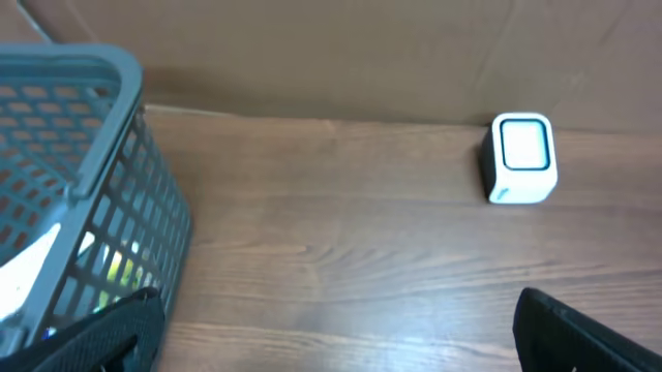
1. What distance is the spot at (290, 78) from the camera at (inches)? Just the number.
23
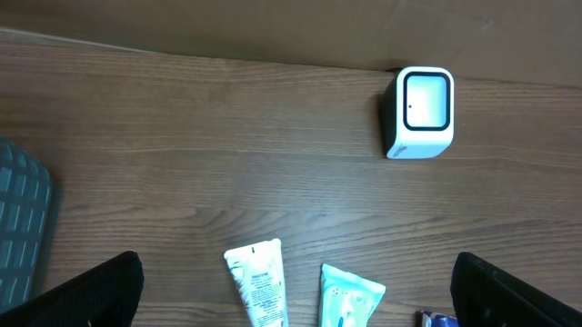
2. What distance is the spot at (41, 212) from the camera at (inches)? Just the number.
14
